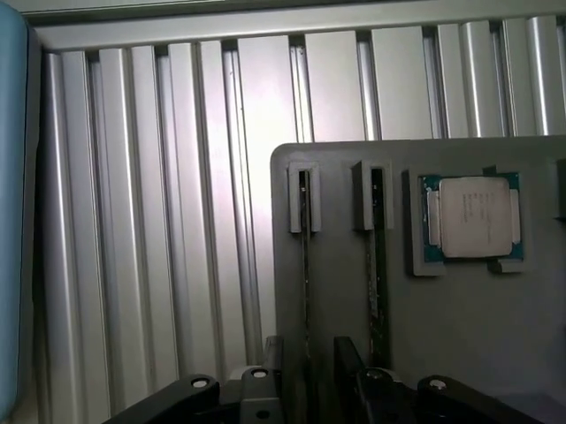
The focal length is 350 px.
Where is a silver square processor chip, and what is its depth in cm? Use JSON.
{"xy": [471, 219], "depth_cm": 18.0}
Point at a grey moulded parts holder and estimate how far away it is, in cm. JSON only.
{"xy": [442, 336], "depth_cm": 19.2}
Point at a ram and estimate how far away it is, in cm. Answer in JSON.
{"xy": [306, 265], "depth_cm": 18.7}
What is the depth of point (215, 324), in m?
0.199
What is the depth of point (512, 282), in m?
0.193
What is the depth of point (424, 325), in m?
0.192
